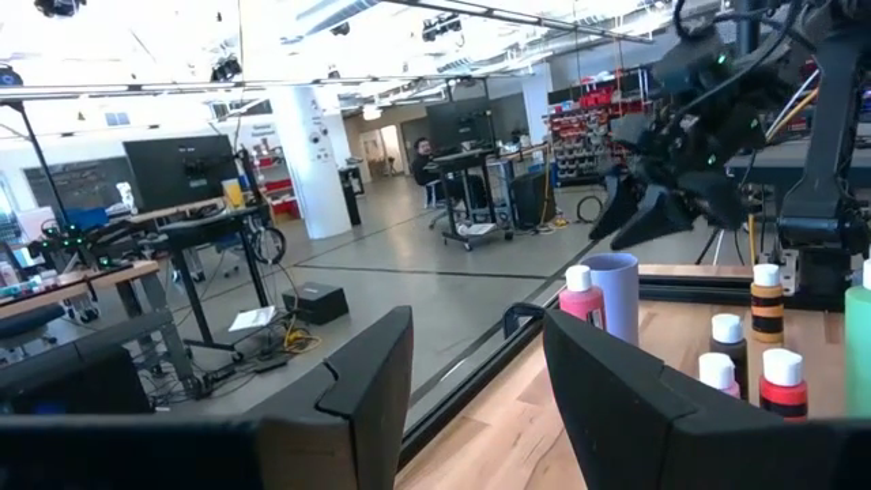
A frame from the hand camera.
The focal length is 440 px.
Q1. If the dark bottle near (x=727, y=332) started tipping sideways toward the pink bottle near (x=581, y=298), which side of the dark bottle near (x=727, y=332), right or left as the camera sees it, would need a brace? Answer in JSON.
A1. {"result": "left"}

Q2. If the white cap near (x=781, y=361) were nudged slightly leftward in the image, would it get farther sideways from the pink bottle near (x=581, y=298)? Answer in JSON.
A2. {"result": "no"}

Q3. Measuring the dark bottle near (x=727, y=332)'s sideways offset from the gripper along the camera's left-to-right axis, is it positive or negative? Answer in JSON.
A3. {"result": "positive"}

